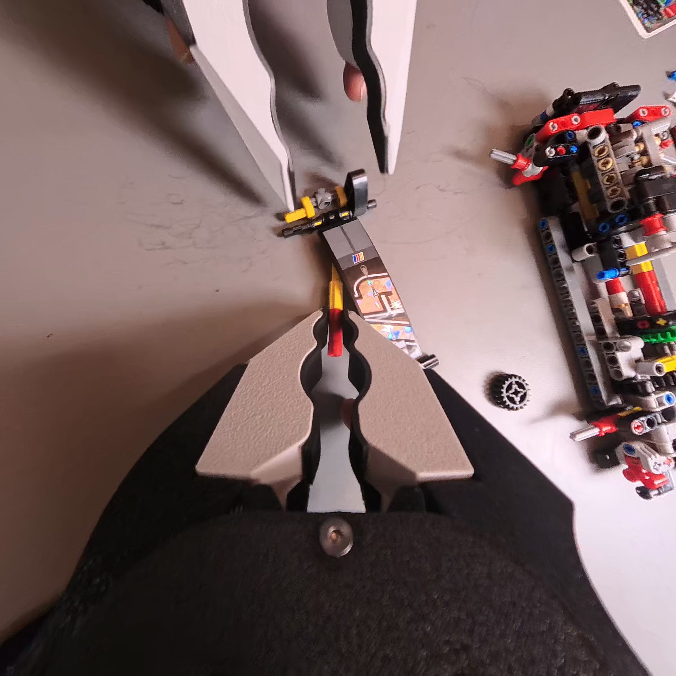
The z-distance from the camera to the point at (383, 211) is 168 mm.
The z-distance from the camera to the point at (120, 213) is 147 mm.
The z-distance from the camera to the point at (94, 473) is 133 mm.
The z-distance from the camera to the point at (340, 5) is 124 mm.
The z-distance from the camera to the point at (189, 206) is 152 mm.
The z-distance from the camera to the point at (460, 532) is 50 mm.
